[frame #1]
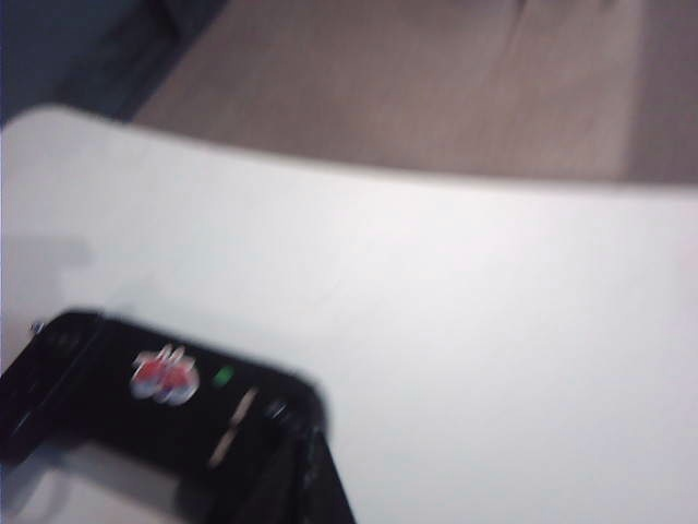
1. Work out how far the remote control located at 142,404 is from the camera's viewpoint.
about 309 mm
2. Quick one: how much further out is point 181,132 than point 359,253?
about 1286 mm
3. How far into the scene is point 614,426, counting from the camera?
about 282 mm
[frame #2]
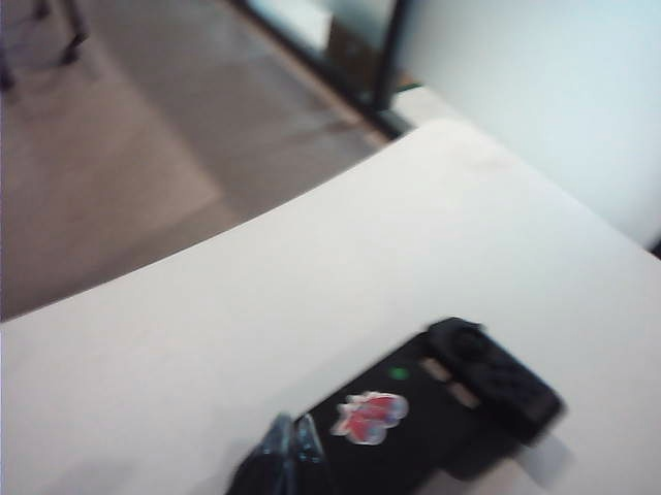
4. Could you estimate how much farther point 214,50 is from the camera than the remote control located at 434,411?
about 1787 mm
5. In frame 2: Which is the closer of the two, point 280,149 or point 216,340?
point 216,340
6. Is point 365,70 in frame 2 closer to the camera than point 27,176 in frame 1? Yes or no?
no
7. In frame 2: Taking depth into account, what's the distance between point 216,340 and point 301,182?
about 1302 mm
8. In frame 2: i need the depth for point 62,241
about 1321 mm
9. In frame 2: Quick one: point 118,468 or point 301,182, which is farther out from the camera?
point 301,182
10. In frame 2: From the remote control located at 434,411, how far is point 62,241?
about 1313 mm
